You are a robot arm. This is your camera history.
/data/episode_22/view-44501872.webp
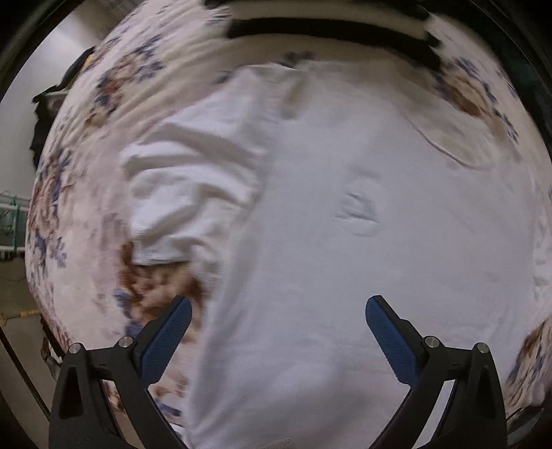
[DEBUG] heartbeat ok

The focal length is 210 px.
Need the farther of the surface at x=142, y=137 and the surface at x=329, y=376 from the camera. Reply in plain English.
It's the surface at x=142, y=137.

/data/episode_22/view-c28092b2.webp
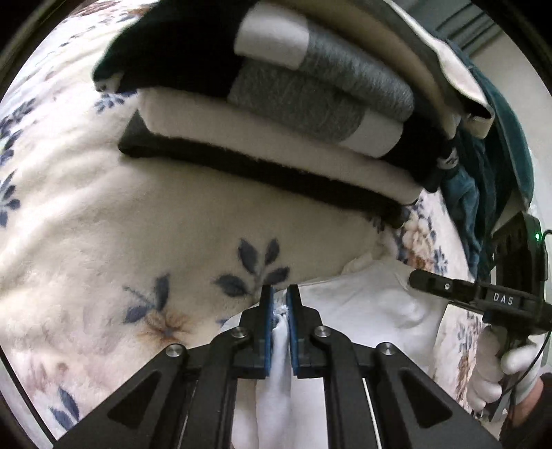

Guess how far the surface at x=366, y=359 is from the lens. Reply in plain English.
Close to 62 mm.

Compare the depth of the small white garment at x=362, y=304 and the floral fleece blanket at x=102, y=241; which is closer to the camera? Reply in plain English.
Closer: the floral fleece blanket

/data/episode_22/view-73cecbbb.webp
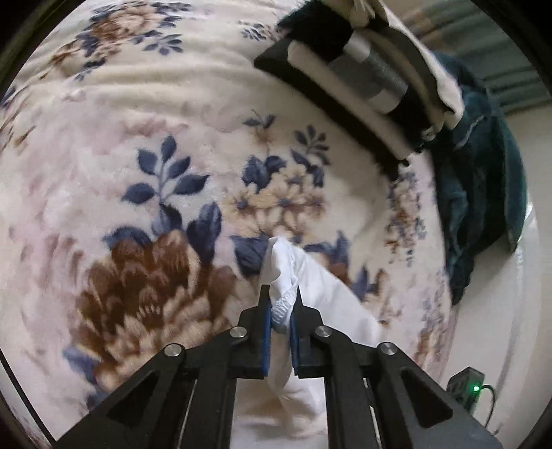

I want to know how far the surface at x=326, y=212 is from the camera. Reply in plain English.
Maybe 238 mm.

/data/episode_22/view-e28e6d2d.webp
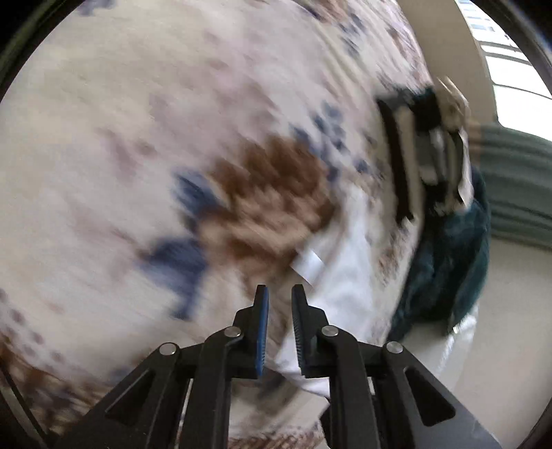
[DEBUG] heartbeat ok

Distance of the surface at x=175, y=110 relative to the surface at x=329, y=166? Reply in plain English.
Estimated: 158 mm.

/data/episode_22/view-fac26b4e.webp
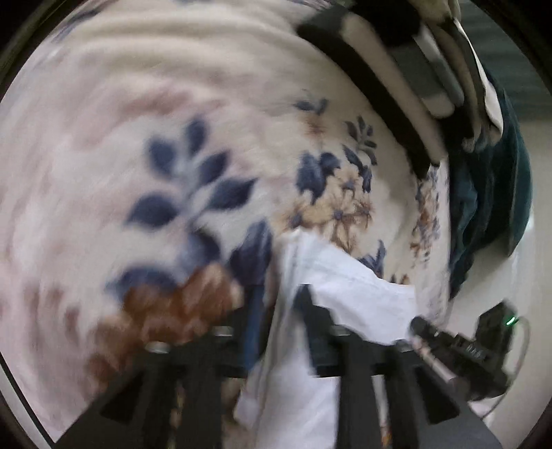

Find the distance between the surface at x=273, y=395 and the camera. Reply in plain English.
Approximately 122 mm.

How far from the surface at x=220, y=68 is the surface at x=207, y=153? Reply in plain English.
Best guess: 59 mm.

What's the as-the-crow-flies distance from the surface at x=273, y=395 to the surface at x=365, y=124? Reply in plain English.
Around 255 mm.

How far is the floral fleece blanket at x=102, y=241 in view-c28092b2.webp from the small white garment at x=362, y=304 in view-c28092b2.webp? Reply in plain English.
About 199 mm.

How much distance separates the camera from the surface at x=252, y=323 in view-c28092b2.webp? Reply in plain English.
It's 82 mm away.

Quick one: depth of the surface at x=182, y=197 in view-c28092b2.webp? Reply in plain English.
Roughly 131 mm from the viewpoint.

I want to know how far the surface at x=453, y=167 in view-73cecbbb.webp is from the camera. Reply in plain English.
The camera is 438 mm from the surface at x=453, y=167 in view-73cecbbb.webp.

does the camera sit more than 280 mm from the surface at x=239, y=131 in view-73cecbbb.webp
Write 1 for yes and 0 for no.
0

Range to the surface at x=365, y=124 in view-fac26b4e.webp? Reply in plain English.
Maybe 182 mm.

